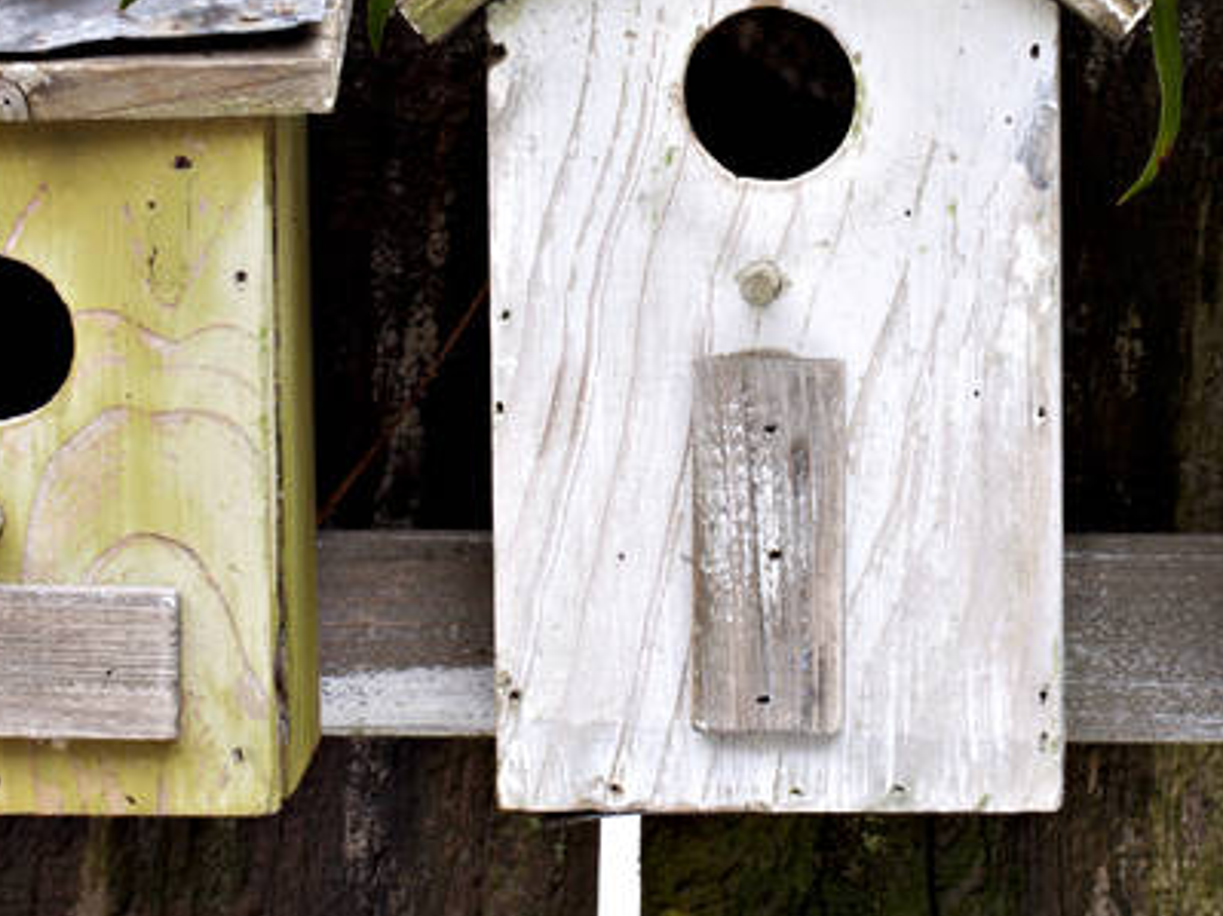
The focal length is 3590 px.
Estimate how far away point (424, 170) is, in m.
0.737
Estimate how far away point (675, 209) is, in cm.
64.0
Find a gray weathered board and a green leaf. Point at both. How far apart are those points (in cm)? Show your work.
Gray weathered board: at (767, 543), depth ~ 64.0 cm
Green leaf: at (1160, 38), depth ~ 64.5 cm
Difference in the image plane ~ 11.5 cm
Depth difference = 64.5 - 64.0 = 0.5 cm
Distance = sqrt(difference in the image plane**2 + depth difference**2) = sqrt(11.5**2 + 0.5**2) = 11.5 cm
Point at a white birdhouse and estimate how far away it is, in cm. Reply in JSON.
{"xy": [773, 295], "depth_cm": 63.8}
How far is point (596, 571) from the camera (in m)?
0.645
